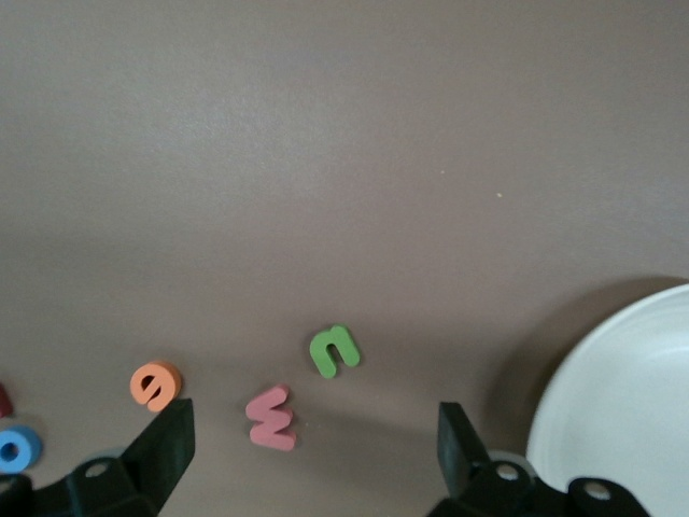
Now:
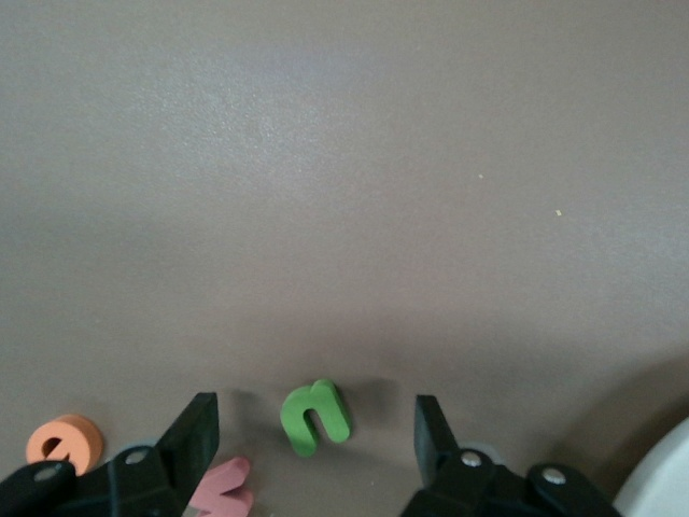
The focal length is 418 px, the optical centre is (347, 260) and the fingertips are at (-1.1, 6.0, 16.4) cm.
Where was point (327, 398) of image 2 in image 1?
[343, 336]
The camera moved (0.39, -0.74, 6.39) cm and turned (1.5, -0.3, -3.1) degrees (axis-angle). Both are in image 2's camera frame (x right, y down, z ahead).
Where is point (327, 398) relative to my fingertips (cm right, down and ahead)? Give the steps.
Same point in image 1: (343, 336)
Lens distortion: small
Without the rotation = (343, 336) rotated by (-1.5, 0.3, 3.1) degrees = (341, 347)
Disparity in y = 347 − 398 = -51 px
Pixels from centre = 347 − 260 = 87 px
Depth = (focal length × move down − pixels from centre × move ahead) / disparity = (418 × (-0.74) − 87 × 6.39) / (-51) = (-309.32 − 555.93) / (-51) = -865.25 / (-51) = 17.0 cm
Right of the camera = (x − centre x) × depth / focal length = (327 − 347) × 17.0 / 418 = -0.8 cm
Down from the camera = (y − centre y) × depth / focal length = (398 − 260) × 17.0 / 418 = 5.6 cm
From the fingertips = (right, down, depth) − fingertips = (-0.8, 5.6, 17.0) − (-1.1, 6.0, 16.4) = (0.3, -0.4, 0.6) cm
Would closing now pinch that exact spot? maybe
